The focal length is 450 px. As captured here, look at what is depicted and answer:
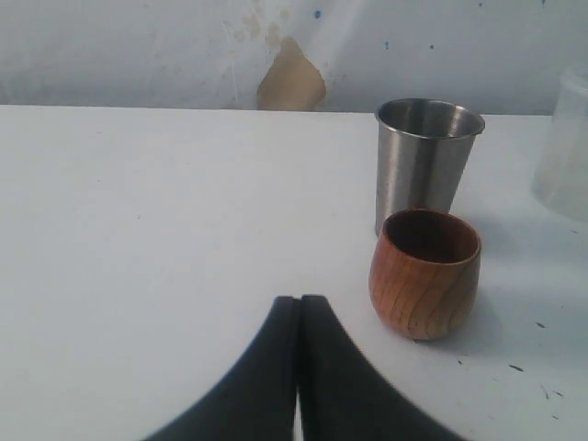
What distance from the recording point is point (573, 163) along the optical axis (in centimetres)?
45.8

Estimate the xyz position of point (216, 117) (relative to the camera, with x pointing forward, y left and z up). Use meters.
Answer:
(0.708, 0.119, 0.131)

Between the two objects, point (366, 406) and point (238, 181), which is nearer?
point (366, 406)

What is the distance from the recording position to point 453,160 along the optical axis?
368 millimetres

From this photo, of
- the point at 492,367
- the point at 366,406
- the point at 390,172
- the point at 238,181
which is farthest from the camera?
the point at 238,181

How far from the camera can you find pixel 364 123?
693mm

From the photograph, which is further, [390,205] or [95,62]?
[95,62]

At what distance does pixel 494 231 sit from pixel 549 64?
427mm

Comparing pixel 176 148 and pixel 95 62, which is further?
pixel 95 62

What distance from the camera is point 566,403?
292 millimetres

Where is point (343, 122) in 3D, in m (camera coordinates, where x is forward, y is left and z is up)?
(0.693, -0.077, 0.119)

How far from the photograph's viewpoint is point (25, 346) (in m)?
0.321

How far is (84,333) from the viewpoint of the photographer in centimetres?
33.3

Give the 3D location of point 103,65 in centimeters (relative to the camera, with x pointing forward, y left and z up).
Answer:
(73.7, 30.6, 21.8)

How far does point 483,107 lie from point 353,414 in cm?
79.5

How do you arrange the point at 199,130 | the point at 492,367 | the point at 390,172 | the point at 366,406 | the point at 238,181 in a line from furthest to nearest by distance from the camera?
the point at 199,130 > the point at 238,181 > the point at 390,172 > the point at 492,367 > the point at 366,406

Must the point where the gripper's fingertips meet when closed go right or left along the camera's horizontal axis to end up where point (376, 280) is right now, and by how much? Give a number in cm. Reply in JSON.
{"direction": "right", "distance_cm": 5.9}

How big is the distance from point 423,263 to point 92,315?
24.8 cm

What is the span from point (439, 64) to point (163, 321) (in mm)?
599

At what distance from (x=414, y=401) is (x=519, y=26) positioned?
0.632m

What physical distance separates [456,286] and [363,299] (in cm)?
8.8

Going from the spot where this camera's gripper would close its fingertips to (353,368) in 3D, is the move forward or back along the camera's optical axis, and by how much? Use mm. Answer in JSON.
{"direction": "back", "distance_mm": 39}

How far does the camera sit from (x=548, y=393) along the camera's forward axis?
299mm

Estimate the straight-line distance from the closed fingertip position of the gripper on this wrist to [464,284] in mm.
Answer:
216

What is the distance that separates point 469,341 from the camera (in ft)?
1.099

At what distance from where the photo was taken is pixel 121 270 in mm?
392

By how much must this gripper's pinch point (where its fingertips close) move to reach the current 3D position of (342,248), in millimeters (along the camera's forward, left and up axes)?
(306, -45, -13)
